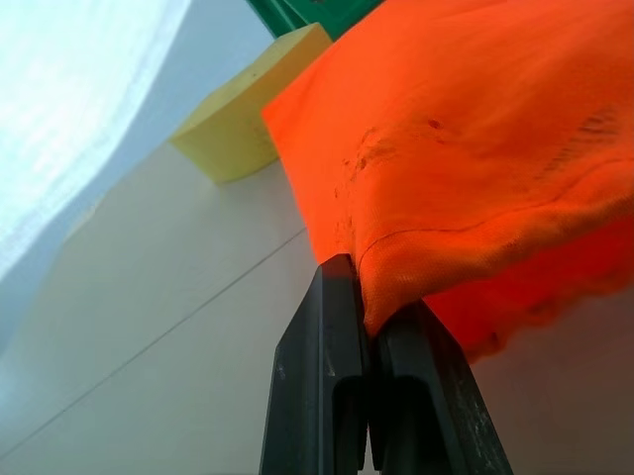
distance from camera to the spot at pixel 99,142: 69.3 cm
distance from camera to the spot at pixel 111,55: 64.1 cm
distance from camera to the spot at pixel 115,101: 67.4 cm
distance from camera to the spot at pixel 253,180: 28.8 cm
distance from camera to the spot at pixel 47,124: 65.3 cm
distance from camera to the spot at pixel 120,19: 62.1 cm
